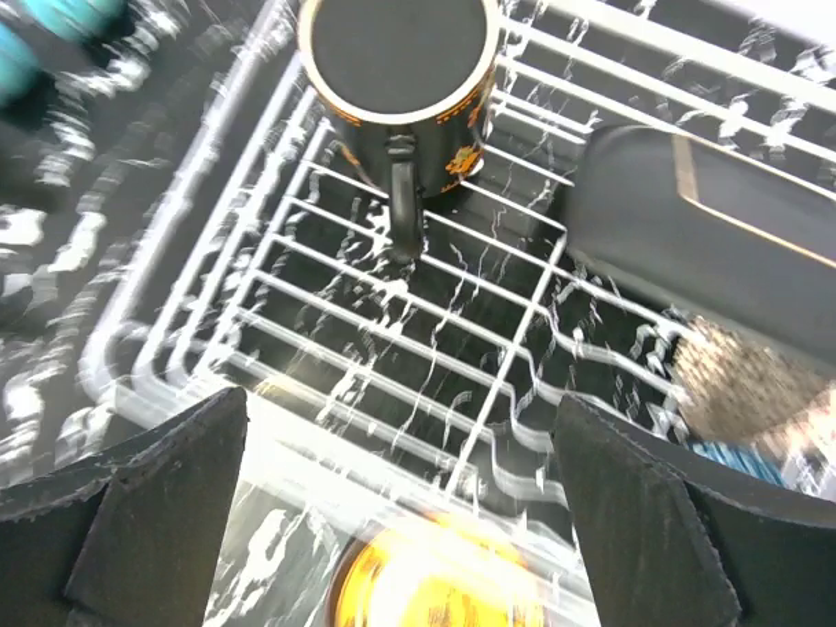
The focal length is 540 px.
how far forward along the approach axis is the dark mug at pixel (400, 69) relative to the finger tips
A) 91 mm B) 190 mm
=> B
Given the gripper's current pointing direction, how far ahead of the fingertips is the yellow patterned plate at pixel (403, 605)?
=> 15 mm
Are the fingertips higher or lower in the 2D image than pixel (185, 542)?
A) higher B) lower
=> A
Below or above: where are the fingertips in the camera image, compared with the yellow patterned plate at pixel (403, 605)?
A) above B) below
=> A
